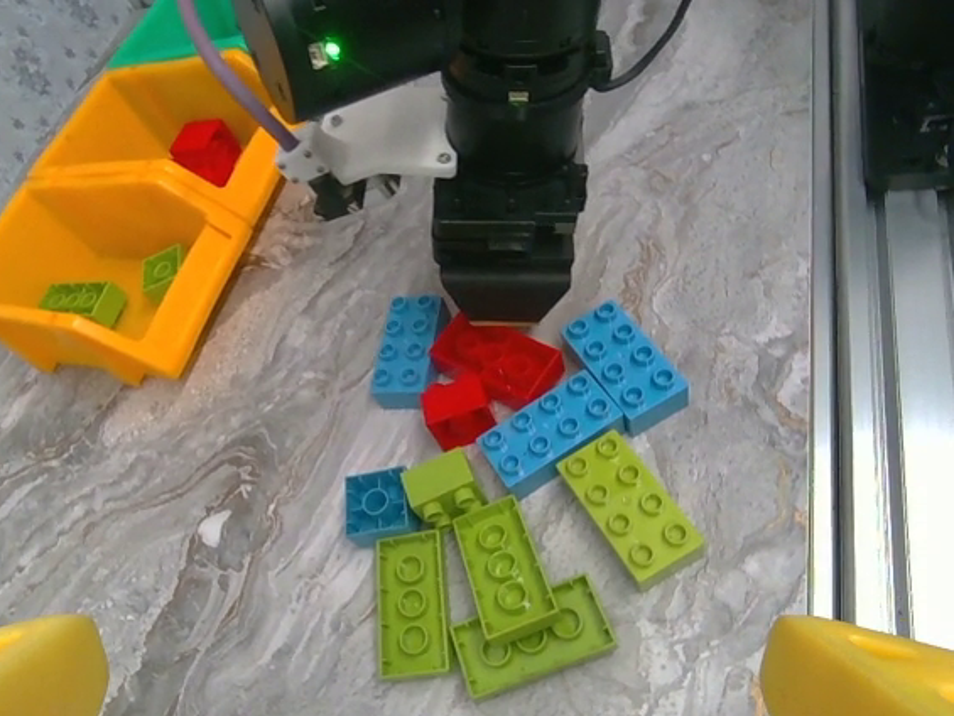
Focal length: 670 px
When packing items in order from the camera's right side to its left side, would the gripper be packed before the studded blue brick at x=524, y=448?
a) no
b) yes

a) no

Using the usual image convention with the origin at the top-left corner, which has a greater row index: the lime green brick at x=652, y=536 or the light blue brick at x=404, y=372?
a) the lime green brick
b) the light blue brick

a) the lime green brick

Which vertical edge of the frame is not the closest one to the lime green brick at x=652, y=536, right or left?
a) right
b) left

b) left

Of the two sideways gaps around the lime green brick at x=652, y=536, is the gap to the left border the smaller one?
a) no
b) yes

a) no

